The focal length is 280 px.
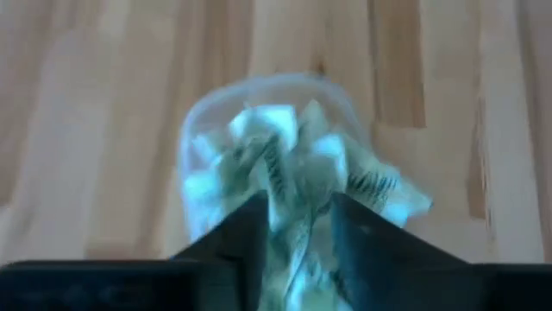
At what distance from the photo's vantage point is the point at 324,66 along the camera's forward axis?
0.670 feet

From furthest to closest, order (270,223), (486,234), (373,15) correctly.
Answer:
1. (373,15)
2. (486,234)
3. (270,223)

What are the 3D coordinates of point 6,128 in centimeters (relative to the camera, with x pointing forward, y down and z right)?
(16.9, -1.8, -16.6)

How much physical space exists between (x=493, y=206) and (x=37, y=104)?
315mm

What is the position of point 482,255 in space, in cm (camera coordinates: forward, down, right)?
(19.1, 6.7, 14.1)

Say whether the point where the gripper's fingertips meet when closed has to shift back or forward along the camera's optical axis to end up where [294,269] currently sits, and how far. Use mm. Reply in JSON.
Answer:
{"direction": "forward", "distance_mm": 19}

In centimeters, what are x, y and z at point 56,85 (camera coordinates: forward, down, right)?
(17.8, -4.7, -14.3)

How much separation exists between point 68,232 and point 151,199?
49mm

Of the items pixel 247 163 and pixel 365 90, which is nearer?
pixel 247 163

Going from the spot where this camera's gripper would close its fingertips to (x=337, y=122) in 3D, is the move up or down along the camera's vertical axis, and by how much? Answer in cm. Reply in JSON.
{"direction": "up", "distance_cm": 4.4}

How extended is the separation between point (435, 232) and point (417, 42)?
14.5cm

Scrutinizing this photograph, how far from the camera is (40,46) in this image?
0.181 m

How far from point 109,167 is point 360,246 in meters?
0.159

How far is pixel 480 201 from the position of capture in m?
0.198

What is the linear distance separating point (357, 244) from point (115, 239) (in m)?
0.148

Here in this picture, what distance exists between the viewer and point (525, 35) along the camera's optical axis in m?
0.234

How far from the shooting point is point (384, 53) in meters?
0.213

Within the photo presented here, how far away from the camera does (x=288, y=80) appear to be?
0.651ft

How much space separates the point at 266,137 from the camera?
13.6cm

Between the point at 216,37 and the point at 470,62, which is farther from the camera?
the point at 470,62

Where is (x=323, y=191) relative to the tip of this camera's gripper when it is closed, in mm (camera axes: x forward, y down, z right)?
(28, -3, 12)

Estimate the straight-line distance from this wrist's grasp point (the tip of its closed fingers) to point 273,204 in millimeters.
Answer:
25

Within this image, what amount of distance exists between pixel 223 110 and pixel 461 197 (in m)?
0.178

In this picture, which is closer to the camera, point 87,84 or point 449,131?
point 87,84

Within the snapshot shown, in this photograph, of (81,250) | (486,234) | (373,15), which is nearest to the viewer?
(81,250)

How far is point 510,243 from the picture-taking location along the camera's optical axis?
19.5 cm

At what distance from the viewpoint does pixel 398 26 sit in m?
0.219
